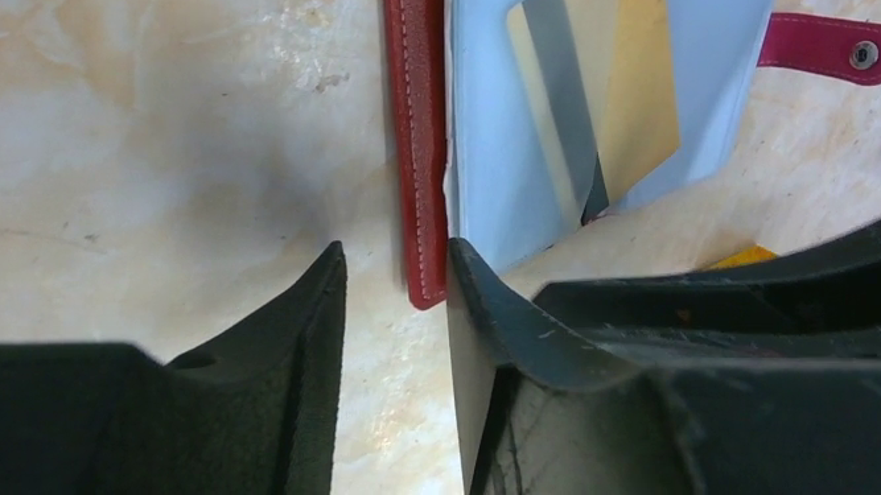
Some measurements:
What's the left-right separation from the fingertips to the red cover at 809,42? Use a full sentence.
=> The lateral shift required before the jaws line up with the red cover at 809,42 is 149 mm right.
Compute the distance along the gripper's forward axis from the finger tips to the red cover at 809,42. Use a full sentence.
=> For the fingertips to be even with the red cover at 809,42, the arm must advance 89 mm.
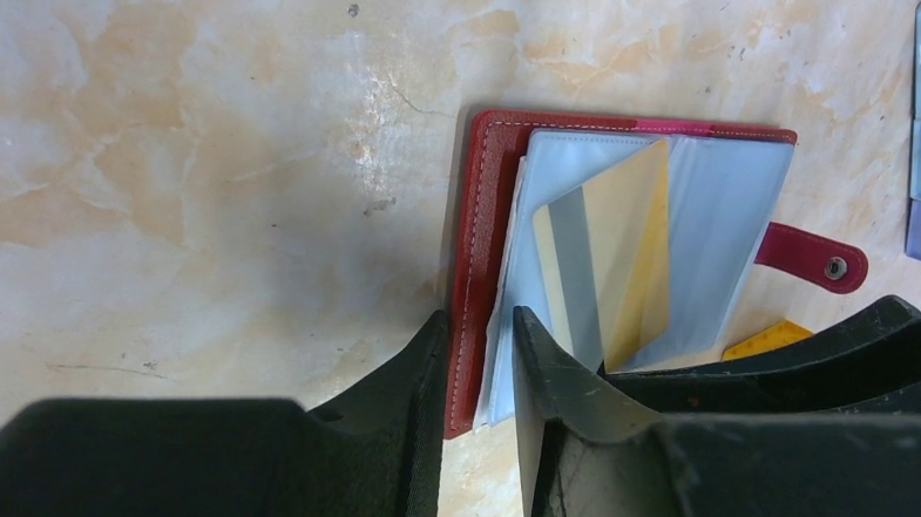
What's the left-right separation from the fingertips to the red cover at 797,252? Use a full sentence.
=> The lateral shift required before the jaws line up with the red cover at 797,252 is 139 mm right.
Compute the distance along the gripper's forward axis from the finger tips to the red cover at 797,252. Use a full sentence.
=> For the fingertips to be even with the red cover at 797,252, the arm must advance 62 mm.
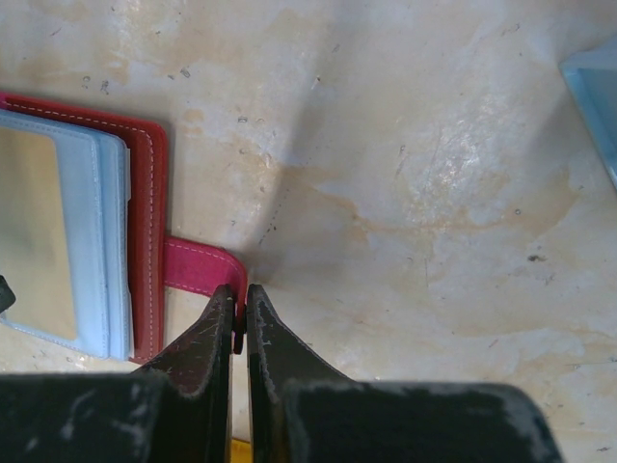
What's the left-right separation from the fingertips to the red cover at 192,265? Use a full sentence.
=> The lateral shift required before the jaws line up with the red cover is 19 mm left.
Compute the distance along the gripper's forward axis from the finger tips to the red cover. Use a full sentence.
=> For the fingertips to be even with the red cover, the arm must advance 10 mm.
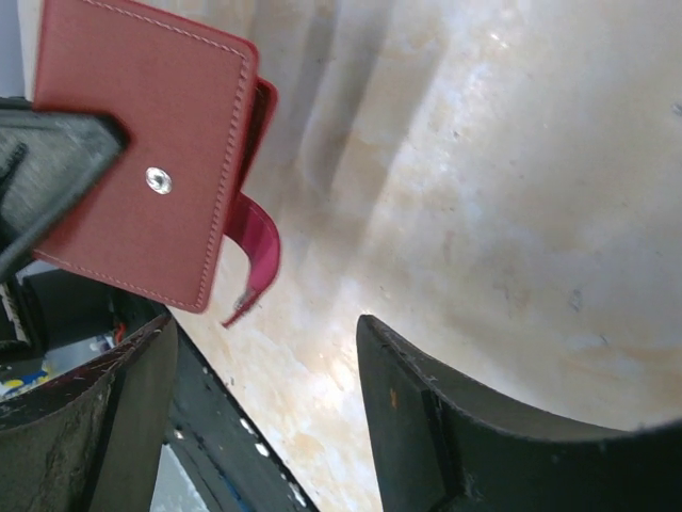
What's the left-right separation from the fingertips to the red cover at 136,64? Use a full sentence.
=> The lateral shift required before the jaws line up with the red cover is 39 mm left.
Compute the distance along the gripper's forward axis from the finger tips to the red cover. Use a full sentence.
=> For the fingertips to be even with the red cover, the arm must advance 53 mm.
